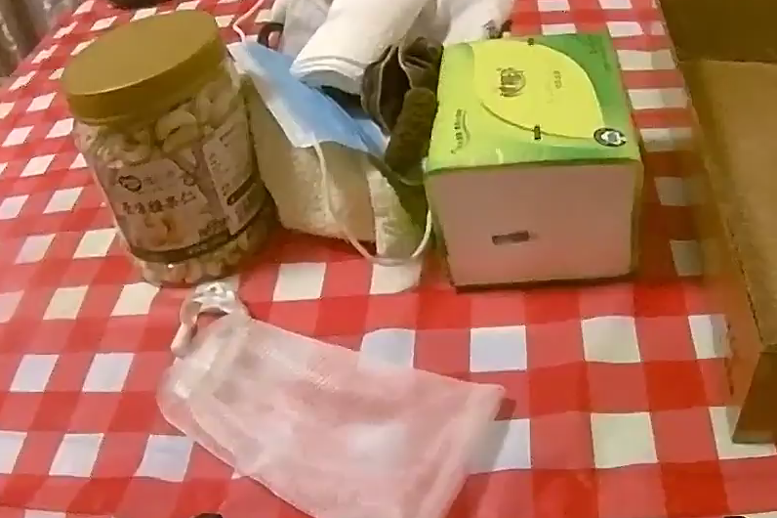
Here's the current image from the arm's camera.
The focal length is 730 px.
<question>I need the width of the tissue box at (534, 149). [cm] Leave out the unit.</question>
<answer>9.6</answer>
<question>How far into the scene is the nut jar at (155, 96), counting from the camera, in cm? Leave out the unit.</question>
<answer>32.5</answer>
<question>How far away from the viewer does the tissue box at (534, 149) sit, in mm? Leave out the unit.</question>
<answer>315</answer>
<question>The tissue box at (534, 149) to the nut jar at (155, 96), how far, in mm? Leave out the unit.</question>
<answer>189</answer>
